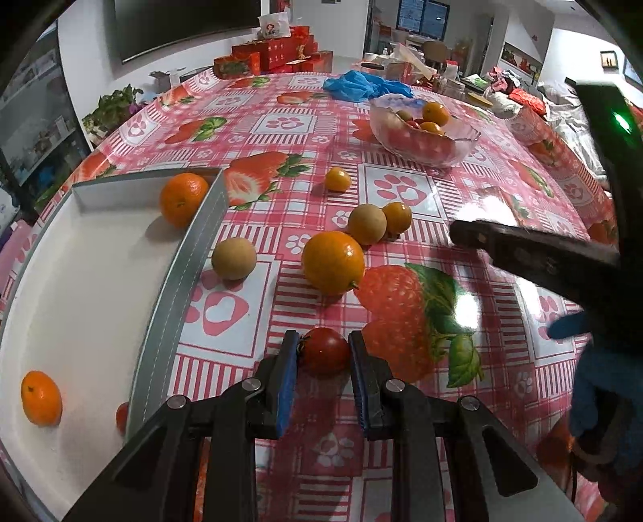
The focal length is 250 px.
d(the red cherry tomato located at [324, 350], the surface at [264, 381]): 34 mm
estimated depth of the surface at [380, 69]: 746 mm
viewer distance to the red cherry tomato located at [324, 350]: 108 mm
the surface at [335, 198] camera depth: 194 mm
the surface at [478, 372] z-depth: 122 mm
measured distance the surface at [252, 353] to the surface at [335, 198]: 134 mm
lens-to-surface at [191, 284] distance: 135 mm
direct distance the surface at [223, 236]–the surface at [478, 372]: 195 mm
